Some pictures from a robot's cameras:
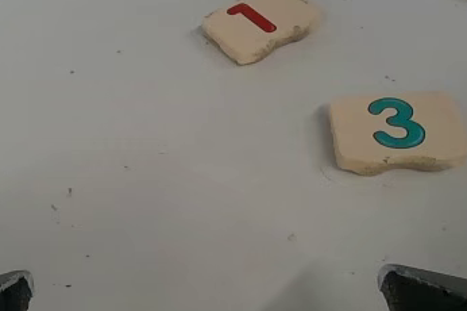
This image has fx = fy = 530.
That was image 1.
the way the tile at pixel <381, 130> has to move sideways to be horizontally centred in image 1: left.
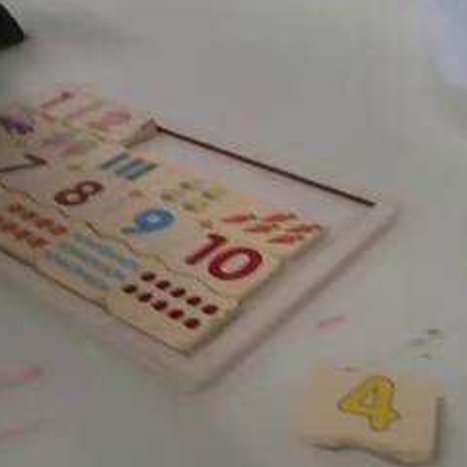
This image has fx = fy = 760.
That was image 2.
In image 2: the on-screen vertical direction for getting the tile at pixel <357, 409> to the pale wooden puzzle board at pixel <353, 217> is up
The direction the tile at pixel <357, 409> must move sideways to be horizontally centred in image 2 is left.
